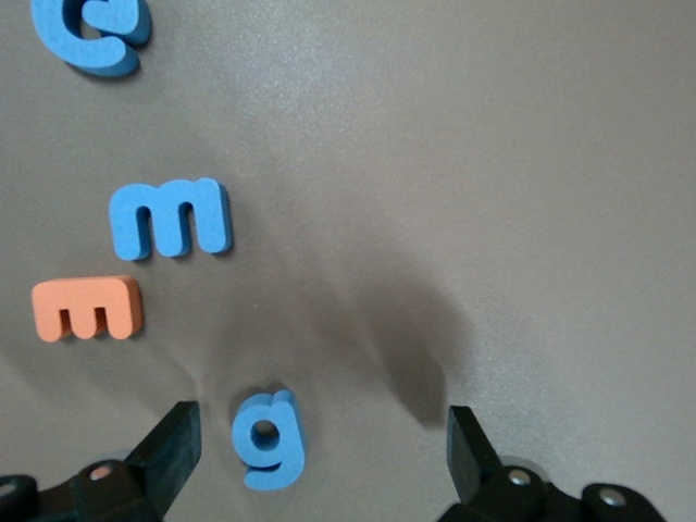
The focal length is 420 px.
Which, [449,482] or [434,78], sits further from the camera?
[449,482]

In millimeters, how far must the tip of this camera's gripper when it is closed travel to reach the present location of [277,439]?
21

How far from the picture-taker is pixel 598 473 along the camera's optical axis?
0.16 m

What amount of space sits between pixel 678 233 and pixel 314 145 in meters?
0.13

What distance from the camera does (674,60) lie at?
0.14 m

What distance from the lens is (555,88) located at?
14.0cm

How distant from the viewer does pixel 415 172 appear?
0.14 meters

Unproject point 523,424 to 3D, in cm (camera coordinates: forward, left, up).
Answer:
(15.7, -6.4, -5.9)

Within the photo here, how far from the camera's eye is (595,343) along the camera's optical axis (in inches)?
6.03

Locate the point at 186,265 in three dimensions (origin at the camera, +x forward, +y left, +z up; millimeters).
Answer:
(144, 57, 0)

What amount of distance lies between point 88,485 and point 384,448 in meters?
0.10

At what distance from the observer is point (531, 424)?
0.16m

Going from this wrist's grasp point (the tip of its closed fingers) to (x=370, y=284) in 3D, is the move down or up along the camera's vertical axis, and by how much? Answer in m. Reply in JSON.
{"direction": "up", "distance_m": 0.056}

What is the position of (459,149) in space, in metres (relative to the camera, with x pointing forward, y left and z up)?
(0.142, -0.036, 0.039)

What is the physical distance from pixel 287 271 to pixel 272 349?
29 mm

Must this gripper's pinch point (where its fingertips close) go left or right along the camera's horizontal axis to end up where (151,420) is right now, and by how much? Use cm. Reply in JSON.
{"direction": "left", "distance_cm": 6.2}

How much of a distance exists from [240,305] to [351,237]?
0.148ft

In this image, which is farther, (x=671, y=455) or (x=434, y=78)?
(x=671, y=455)

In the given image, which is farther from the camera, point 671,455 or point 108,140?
point 671,455

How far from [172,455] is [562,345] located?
0.14m

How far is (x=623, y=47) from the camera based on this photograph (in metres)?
0.14

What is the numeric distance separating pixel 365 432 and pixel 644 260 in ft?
0.39

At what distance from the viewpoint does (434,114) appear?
140 millimetres

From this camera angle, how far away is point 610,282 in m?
0.15

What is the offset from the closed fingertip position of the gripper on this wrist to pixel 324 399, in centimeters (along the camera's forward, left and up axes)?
(-1.2, -0.1, 1.4)
